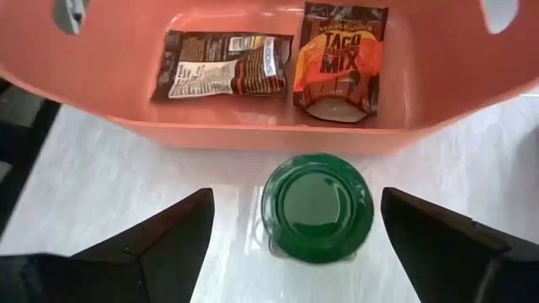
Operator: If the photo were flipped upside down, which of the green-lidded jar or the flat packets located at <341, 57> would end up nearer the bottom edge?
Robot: the flat packets
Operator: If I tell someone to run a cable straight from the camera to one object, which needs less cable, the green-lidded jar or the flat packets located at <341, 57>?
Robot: the green-lidded jar
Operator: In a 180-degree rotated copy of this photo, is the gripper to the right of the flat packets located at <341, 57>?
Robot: yes
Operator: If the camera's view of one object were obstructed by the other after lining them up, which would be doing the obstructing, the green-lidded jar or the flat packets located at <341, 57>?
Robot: the green-lidded jar
